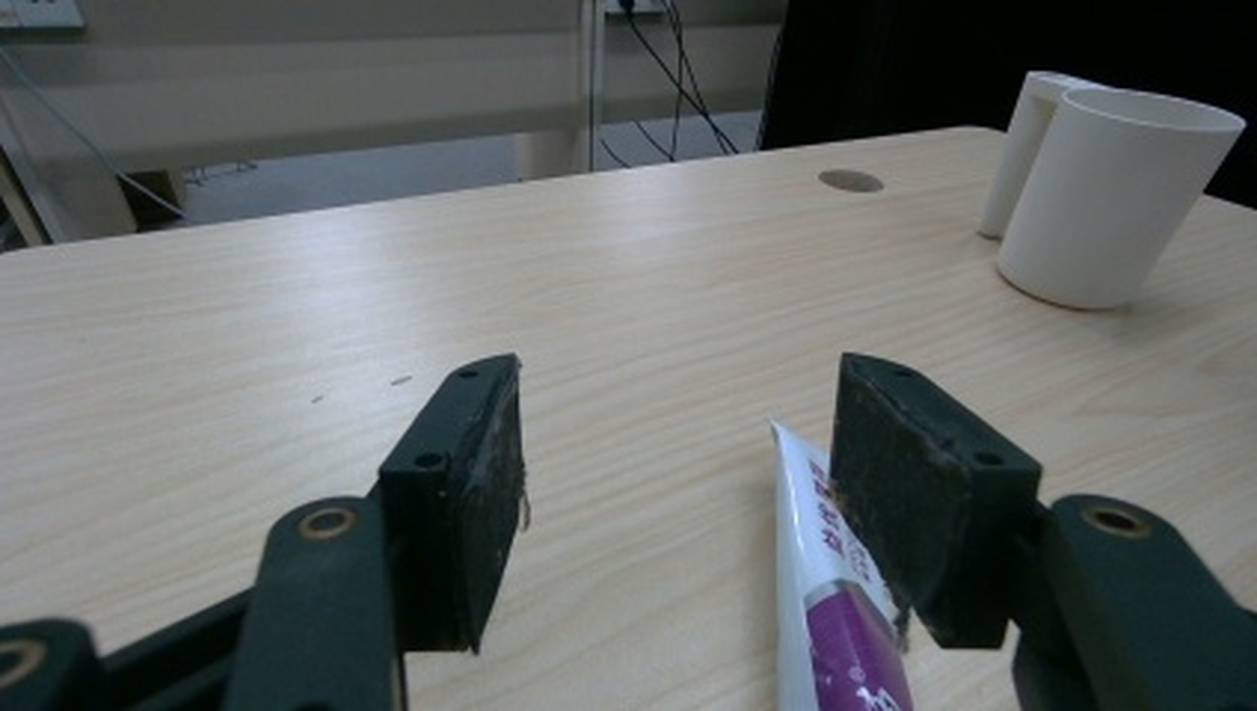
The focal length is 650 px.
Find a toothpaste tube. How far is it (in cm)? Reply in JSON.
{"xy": [840, 665], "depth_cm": 14.5}
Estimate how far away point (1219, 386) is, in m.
0.293
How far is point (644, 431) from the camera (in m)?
0.250
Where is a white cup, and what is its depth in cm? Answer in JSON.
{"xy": [1116, 152], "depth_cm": 29.6}
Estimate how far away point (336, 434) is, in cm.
24.1
